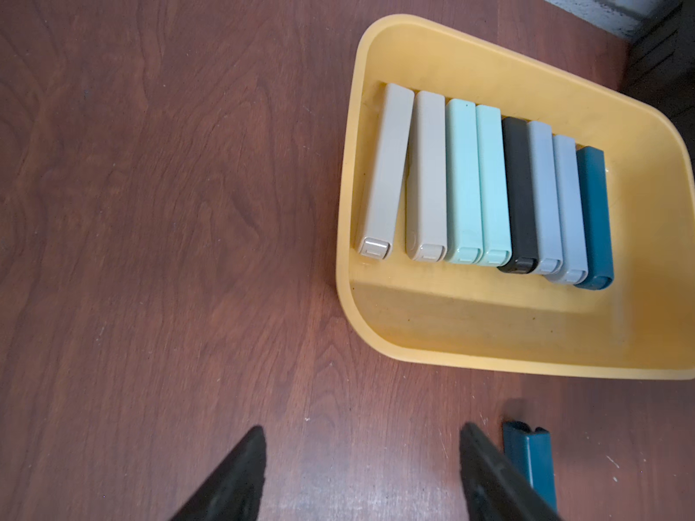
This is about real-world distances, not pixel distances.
**What is the direct line distance between the spot at [125, 480] and the spot at [639, 192]? Roughly is fine. Don't use digits.**
Fifty-three centimetres.

**Guess how far the spot at [639, 192] is from the lens. Roughly is fine. Don't use digits.**
Thirty-one centimetres.

**Does the spot at [593, 24] sit beyond the 20 centimetres mark from the camera?**
Yep.

**How far away does the spot at [659, 342] sit from the point where this was shot? Roughly is fine. Don't use digits.**
Twenty-seven centimetres.

**Is the spot at [312, 309] more than 52 centimetres from where the picture was taken?**
Nope.

**I'm trying to tell which is farther from the camera, the spot at [125, 480] or the spot at [665, 27].**
The spot at [665, 27].

**How far away from the viewer does the spot at [684, 222] sit? Roughly is fine. Don't use digits.**
Twenty-seven centimetres.

